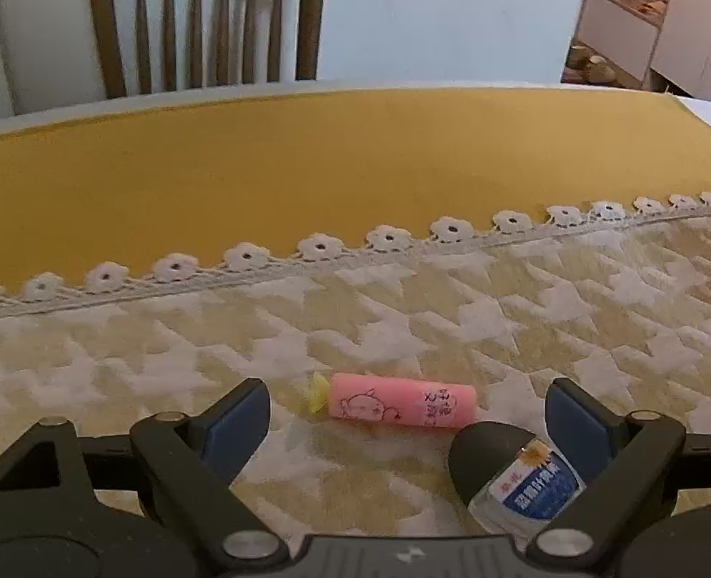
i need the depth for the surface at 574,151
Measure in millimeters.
~347 millimeters
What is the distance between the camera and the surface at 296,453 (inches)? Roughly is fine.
~7 inches
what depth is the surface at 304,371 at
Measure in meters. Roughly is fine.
~0.21 meters
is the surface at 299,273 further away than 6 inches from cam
yes
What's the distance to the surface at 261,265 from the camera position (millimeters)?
~252 millimeters
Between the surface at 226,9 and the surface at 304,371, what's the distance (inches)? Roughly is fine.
~34 inches
